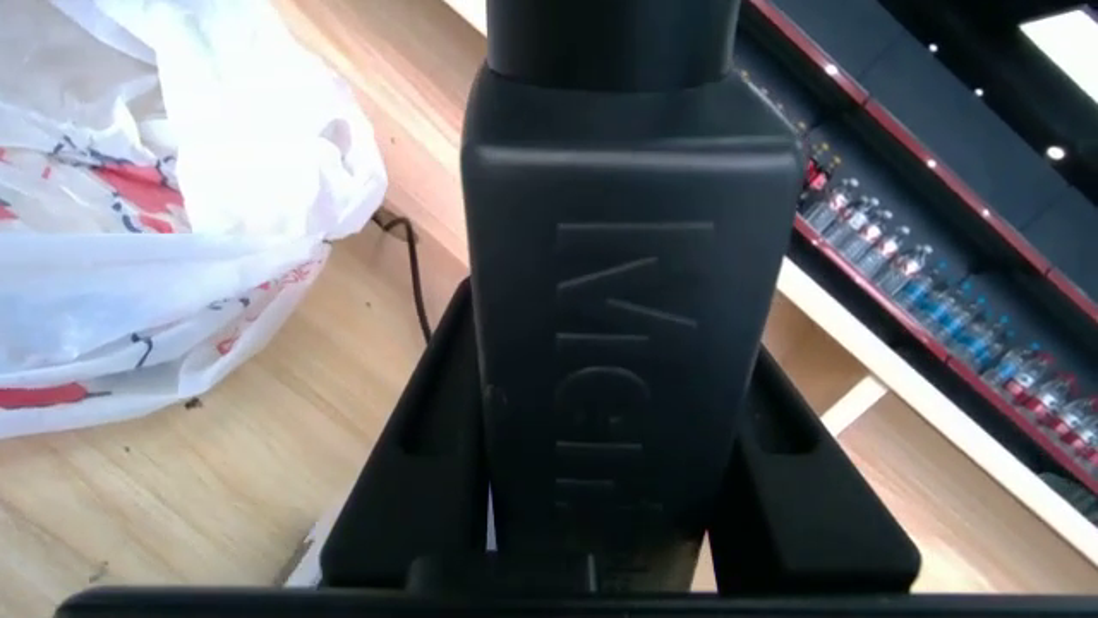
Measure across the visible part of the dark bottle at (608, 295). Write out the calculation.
Real size ≈ 3.3 cm
Endpoints: (474, 295), (771, 295)
Apparent size = 771 − 474 = 297 px
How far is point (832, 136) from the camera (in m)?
1.90
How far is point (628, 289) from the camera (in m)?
0.06
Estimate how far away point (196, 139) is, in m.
0.30
